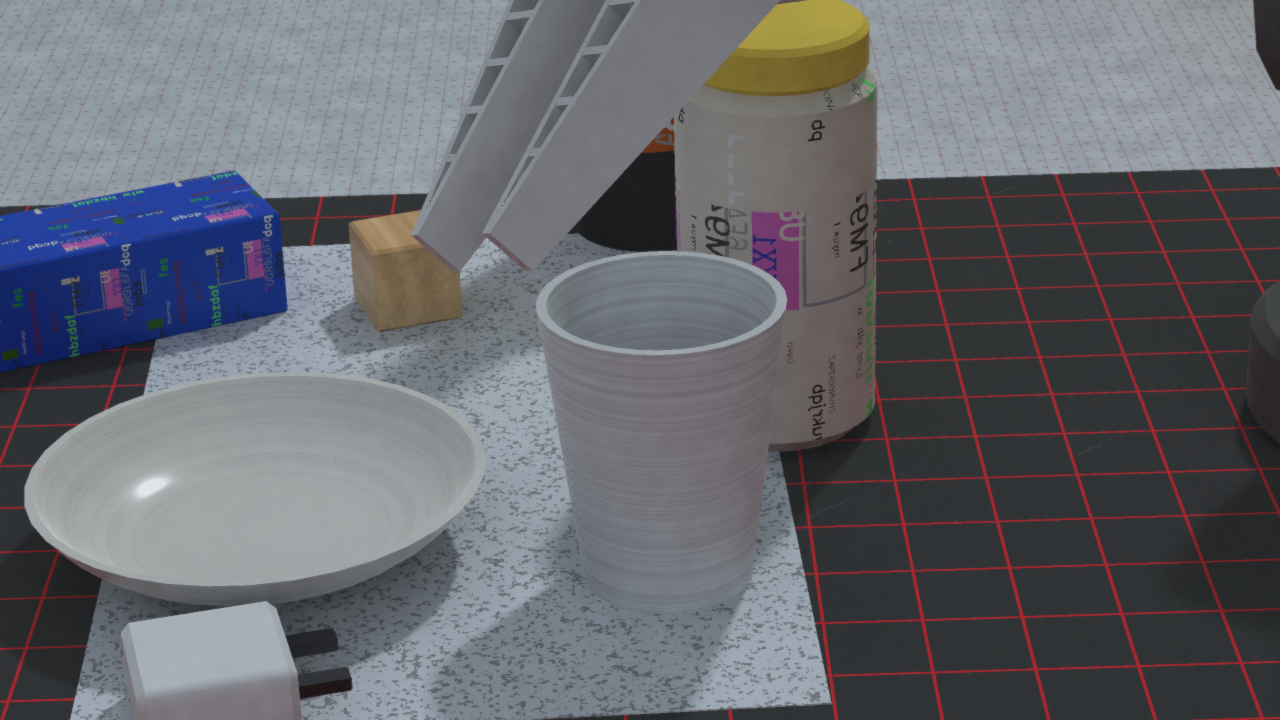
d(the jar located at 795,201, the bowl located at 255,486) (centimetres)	19.3
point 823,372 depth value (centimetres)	93.8
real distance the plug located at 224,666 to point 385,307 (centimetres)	26.4
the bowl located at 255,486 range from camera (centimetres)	93.3
